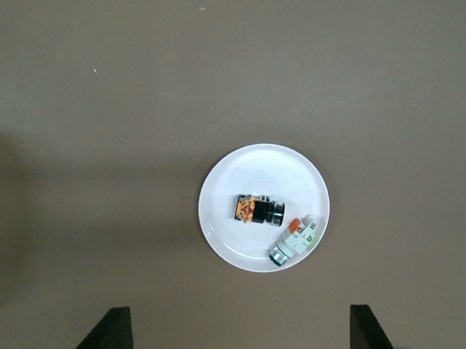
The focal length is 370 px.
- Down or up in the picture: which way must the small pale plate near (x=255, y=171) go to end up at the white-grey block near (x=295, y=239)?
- Down.
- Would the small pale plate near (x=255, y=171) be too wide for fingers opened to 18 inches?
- No.
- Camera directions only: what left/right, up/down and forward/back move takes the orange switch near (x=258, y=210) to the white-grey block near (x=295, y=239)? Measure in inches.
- Right by 2.0 inches, down by 1.6 inches, forward by 0.1 inches.
